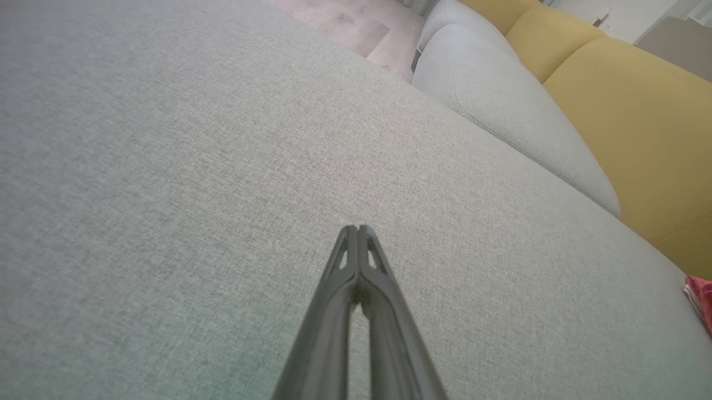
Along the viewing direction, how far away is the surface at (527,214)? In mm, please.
It's about 275 mm away.
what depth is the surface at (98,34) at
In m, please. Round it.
About 0.19 m.
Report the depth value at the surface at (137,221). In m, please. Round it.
Roughly 0.13 m from the viewpoint.
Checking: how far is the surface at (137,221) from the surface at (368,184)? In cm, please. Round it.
They're about 14 cm apart.
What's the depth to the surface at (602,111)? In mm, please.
Depth: 938 mm.
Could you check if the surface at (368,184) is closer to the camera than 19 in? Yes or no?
Yes
